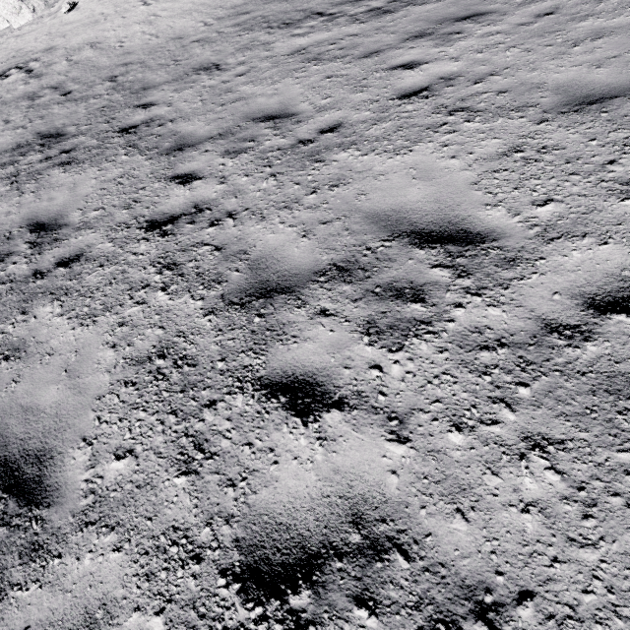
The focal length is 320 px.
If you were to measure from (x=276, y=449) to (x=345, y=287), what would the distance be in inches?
58.1

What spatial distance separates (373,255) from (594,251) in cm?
171

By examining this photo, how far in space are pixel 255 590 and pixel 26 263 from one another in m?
5.13

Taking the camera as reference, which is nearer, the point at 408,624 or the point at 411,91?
the point at 408,624

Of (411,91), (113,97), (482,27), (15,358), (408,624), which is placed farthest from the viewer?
(113,97)

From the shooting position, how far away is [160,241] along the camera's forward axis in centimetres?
402

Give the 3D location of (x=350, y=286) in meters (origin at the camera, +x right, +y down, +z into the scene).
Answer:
(0.33, -0.26, 2.88)

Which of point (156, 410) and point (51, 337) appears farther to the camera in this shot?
point (51, 337)

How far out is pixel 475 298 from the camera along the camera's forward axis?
2510mm

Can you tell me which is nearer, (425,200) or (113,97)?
(425,200)

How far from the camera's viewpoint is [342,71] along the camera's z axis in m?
5.85

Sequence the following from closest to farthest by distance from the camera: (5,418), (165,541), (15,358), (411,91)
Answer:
(165,541), (5,418), (15,358), (411,91)

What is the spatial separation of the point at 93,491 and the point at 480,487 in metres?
2.65

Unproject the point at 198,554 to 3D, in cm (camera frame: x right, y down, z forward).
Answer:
(-72, 147, 193)

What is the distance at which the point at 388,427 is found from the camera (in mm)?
2100

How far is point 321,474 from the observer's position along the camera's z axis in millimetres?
2027

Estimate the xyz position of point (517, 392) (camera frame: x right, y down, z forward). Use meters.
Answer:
(1.31, 0.50, 2.05)

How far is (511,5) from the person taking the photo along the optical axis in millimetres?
5652

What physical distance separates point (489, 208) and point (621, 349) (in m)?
1.60

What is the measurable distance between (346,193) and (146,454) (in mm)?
3268

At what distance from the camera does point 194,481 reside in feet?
7.18

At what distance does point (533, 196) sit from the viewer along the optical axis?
9.58 feet

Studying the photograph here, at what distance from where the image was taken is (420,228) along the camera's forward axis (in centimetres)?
308
